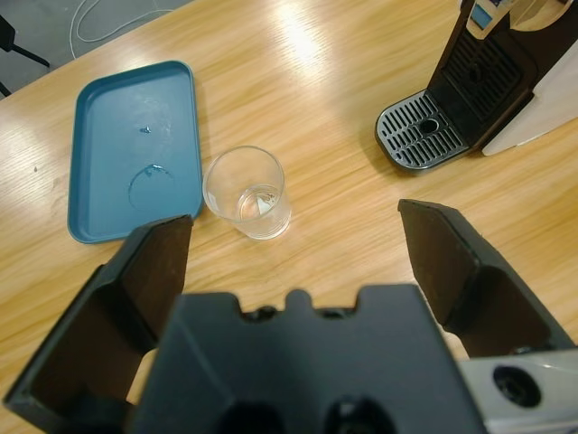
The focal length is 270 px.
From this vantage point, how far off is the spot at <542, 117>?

Maybe 23.9 centimetres.

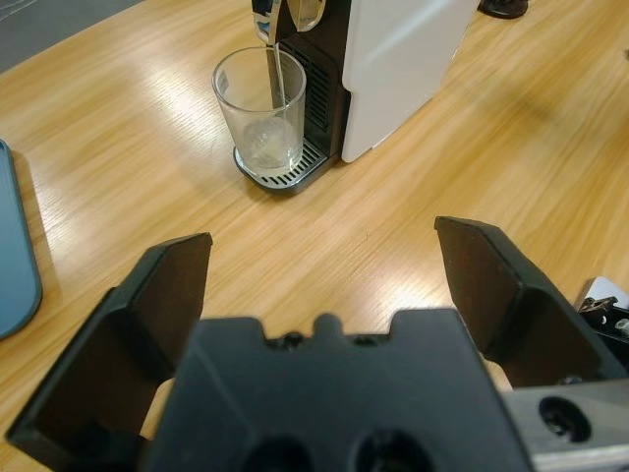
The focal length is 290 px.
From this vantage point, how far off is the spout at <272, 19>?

Maybe 18.5 centimetres.

